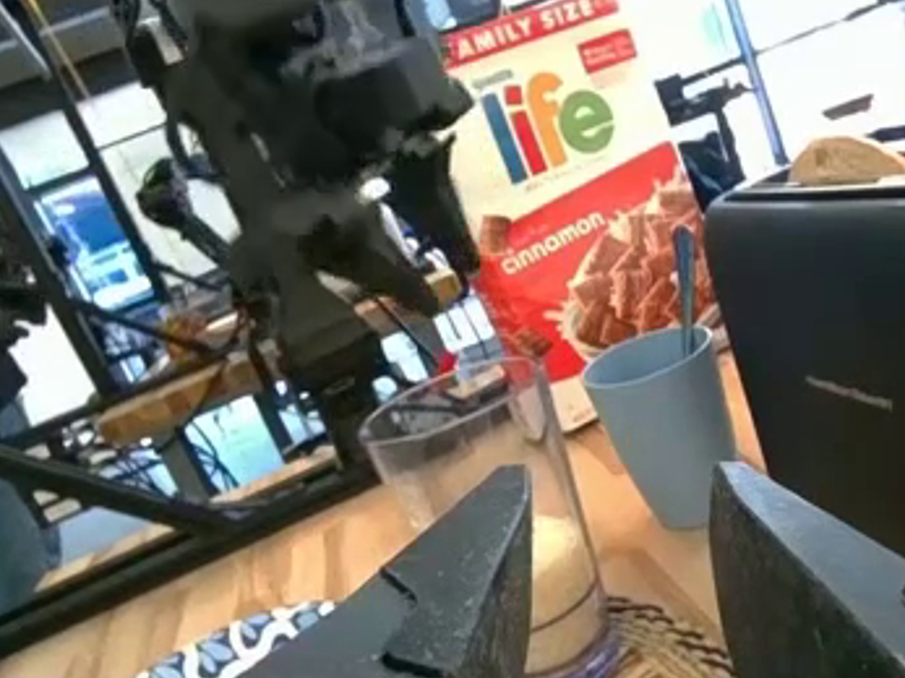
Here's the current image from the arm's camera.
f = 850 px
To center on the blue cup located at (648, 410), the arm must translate right.
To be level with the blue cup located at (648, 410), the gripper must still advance 33cm.
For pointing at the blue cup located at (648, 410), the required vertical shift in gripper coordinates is down.
